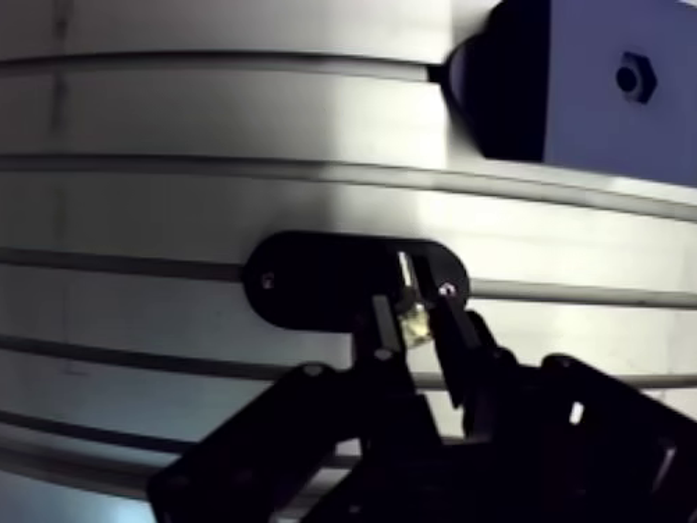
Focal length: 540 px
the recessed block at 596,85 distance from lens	17.0 cm.
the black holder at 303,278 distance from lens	23.7 cm.
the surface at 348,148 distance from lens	23.9 cm.
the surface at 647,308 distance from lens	26.3 cm.
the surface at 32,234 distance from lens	24.0 cm.
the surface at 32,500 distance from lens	25.8 cm.
